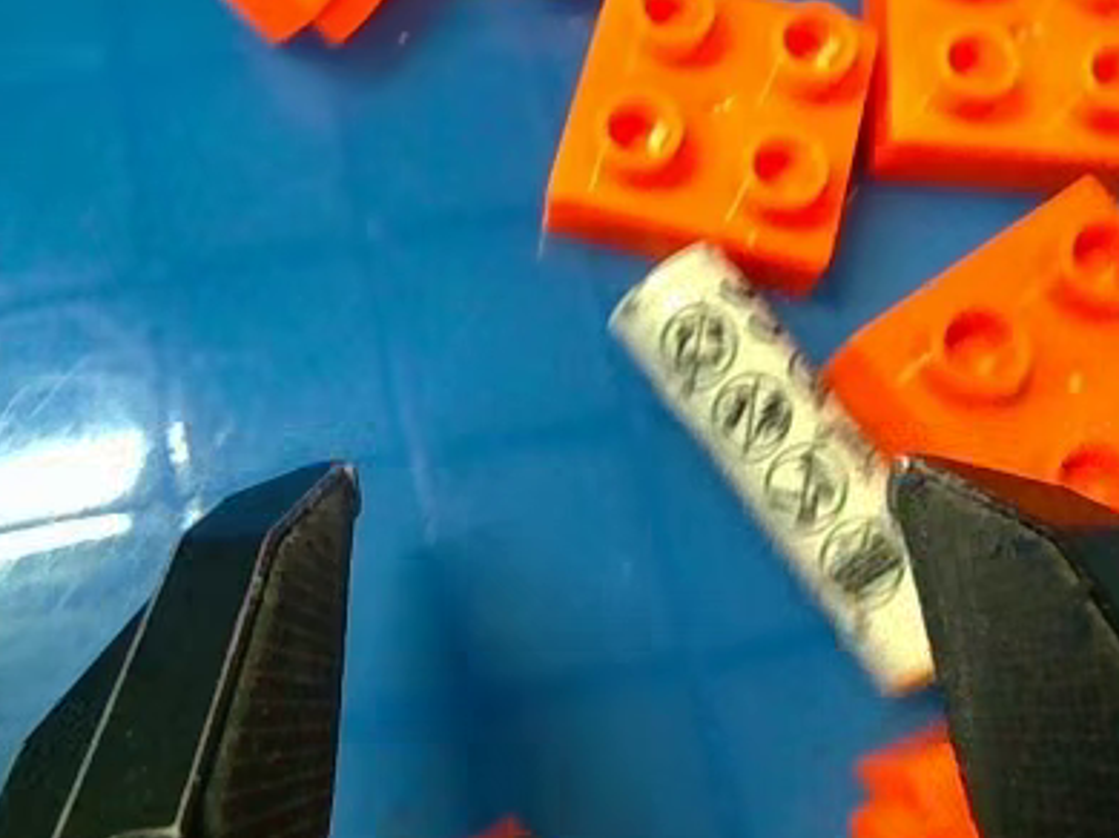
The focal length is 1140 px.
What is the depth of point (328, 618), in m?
0.089
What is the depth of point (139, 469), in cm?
12.3
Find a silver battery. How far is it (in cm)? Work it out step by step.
Location: (776, 454)
Edges: (747, 507), (852, 428)
Apparent size = √((852 - 747)² + (507 - 428)²) = 131 px
True size ≈ 1.3 cm
Distance from the camera = focal length × true size / apparent size = 1140 × 1.3 / 131 = 11.3 cm
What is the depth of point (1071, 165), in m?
0.129
